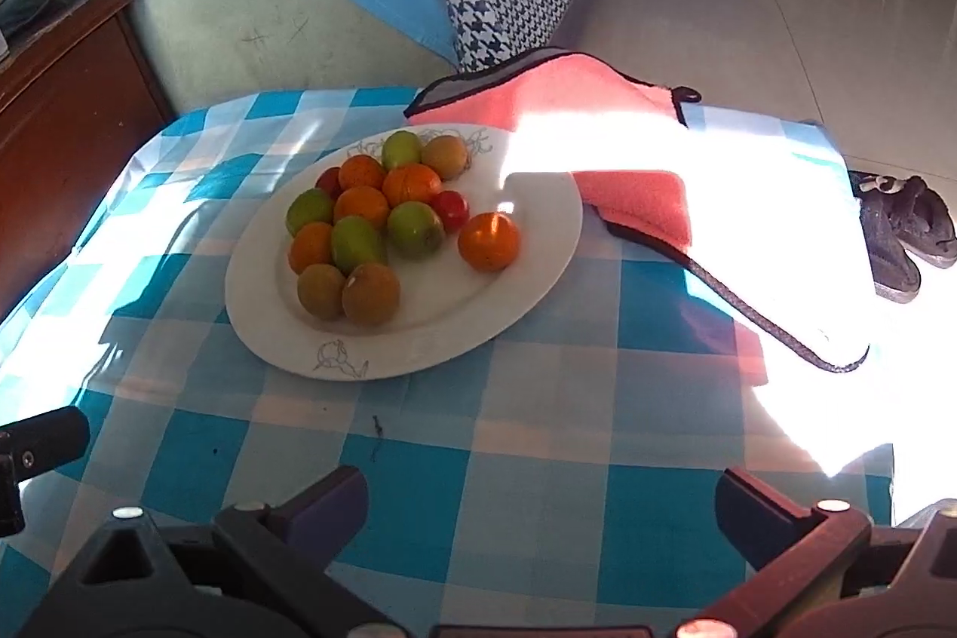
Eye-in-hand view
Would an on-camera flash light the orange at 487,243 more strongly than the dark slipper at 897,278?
yes

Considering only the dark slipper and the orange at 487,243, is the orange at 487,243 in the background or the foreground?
the foreground

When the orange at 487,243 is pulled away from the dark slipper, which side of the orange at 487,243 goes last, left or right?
right

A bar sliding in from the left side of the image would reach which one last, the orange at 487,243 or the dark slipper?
the dark slipper

